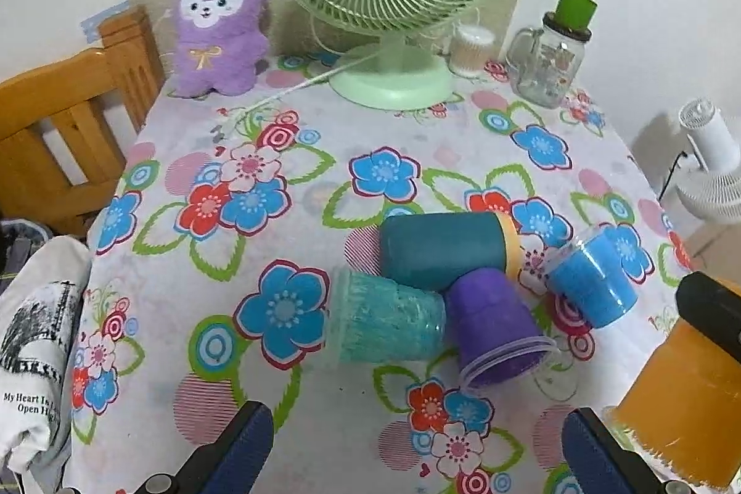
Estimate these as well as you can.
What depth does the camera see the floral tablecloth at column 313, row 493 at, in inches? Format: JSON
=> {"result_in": 9.6}
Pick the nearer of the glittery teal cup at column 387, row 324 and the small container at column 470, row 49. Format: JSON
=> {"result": "glittery teal cup"}
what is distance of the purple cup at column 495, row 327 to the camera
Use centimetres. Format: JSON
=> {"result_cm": 25.3}
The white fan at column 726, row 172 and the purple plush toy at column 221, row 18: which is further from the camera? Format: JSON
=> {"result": "white fan"}
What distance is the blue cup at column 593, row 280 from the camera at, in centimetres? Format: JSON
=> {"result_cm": 30.2}
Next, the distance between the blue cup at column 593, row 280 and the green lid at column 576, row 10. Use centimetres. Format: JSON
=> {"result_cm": 37.5}
